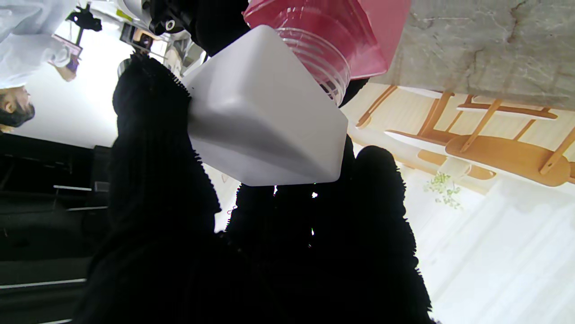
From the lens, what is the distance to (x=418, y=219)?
0.440m

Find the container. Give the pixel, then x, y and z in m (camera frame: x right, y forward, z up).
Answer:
[264,122], at (-0.005, 0.074, 0.013)

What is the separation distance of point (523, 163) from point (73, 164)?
164.76 inches

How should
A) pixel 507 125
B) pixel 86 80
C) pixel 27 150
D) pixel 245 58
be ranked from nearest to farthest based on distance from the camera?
1. pixel 245 58
2. pixel 507 125
3. pixel 86 80
4. pixel 27 150

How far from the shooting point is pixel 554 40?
25.0 centimetres

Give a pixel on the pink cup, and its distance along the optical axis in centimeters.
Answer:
[323, 41], 11.4 centimeters

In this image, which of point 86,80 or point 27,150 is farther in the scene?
point 27,150

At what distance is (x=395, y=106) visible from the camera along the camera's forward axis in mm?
615

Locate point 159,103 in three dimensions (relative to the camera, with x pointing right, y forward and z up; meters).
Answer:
(-0.035, 0.071, 0.018)

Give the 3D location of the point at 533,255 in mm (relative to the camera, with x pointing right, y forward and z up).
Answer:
(325, 309, -116)

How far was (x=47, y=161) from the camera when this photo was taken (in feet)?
10.049

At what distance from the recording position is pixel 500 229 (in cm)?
34.9

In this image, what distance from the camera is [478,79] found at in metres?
0.403

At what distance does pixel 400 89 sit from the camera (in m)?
0.620

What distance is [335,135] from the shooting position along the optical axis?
0.097 m

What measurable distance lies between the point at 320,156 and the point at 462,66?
433mm

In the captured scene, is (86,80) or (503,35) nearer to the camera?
(503,35)

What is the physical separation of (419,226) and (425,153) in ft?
0.516

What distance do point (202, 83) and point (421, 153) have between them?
0.534 m
